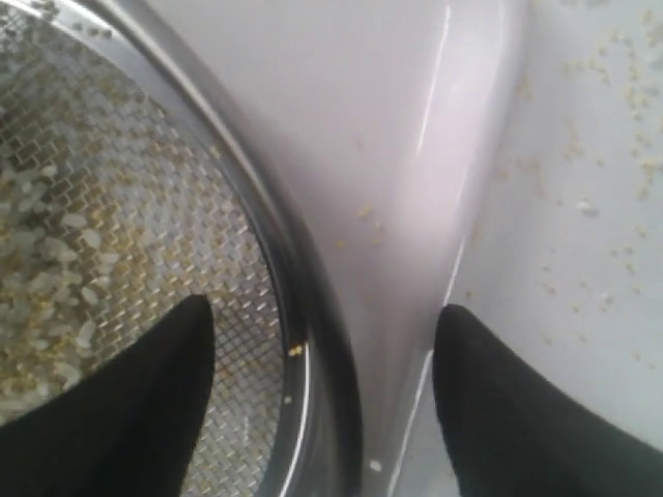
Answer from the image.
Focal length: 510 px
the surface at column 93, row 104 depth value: 0.115 m
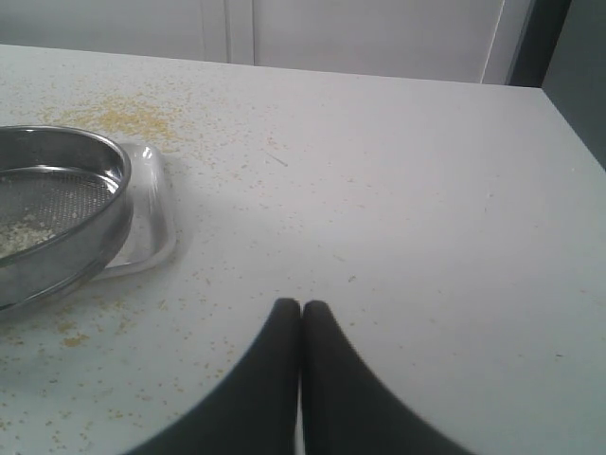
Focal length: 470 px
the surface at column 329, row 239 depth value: 0.394 m
